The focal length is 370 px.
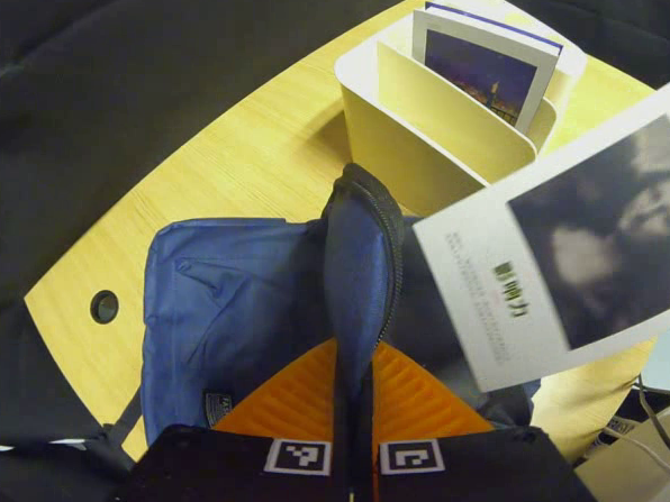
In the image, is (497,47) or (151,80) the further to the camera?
(151,80)

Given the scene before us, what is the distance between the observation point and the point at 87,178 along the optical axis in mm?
416

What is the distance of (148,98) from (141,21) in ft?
0.435

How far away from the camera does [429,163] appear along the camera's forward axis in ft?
1.143

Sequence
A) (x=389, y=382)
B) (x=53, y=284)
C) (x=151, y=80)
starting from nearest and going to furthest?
(x=389, y=382)
(x=151, y=80)
(x=53, y=284)

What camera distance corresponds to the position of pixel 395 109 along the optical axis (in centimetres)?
44.1

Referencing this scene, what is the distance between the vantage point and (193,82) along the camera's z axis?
43.7cm

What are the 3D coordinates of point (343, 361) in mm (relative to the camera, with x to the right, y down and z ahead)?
(3, 45, 123)

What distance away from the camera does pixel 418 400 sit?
10.1 cm

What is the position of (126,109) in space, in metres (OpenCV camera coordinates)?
(-0.278, -0.199, 0.380)

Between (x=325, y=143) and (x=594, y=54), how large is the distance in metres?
1.014

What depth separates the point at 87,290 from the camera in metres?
0.475

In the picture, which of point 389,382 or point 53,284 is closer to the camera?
point 389,382

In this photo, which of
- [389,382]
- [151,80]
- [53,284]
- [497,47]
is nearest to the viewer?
[389,382]

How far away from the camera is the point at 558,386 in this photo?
358 millimetres

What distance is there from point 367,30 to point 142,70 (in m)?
0.502

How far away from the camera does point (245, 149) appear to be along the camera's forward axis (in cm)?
54.2

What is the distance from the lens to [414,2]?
66.3 centimetres

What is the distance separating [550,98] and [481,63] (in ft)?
0.653

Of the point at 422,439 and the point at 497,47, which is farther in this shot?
the point at 497,47

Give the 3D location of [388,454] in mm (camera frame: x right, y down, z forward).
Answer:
(12, 55, 72)

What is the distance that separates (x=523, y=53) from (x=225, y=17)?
37.8 cm

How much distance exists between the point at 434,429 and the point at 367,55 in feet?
1.367
